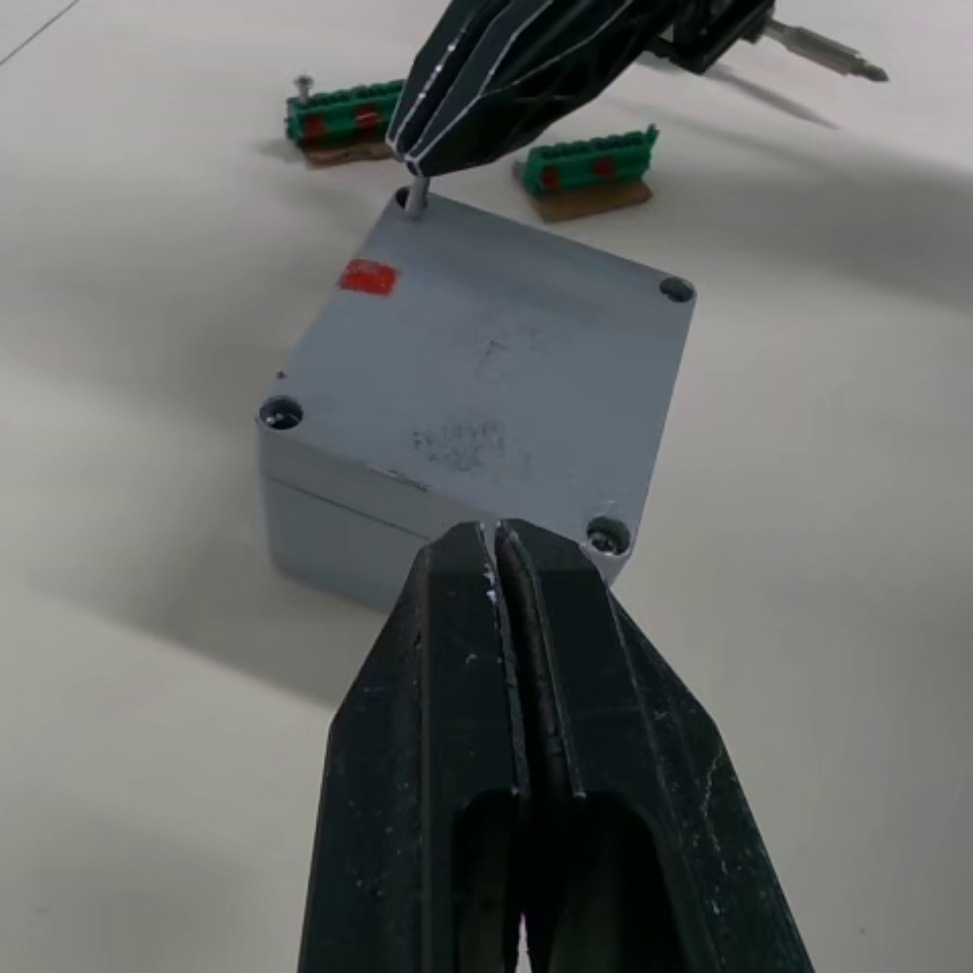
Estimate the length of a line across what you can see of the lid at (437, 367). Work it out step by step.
Real size ≈ 7.4 cm
Endpoints: (313, 326), (660, 442)
Apparent size = sqrt((660 - 313)^2 + (442 - 326)^2) = 366 px
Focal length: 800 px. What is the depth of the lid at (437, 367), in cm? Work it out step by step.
Distance = focal length * real size / apparent size = 800 * 7.4 / 366 = 16.2 cm
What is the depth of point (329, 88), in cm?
31.0
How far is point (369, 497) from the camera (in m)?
0.155
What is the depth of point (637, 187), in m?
0.289
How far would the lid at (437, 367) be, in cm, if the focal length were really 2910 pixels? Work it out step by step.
Distance = focal length * real size / apparent size = 2910 * 7.4 / 366 = 58.8 cm
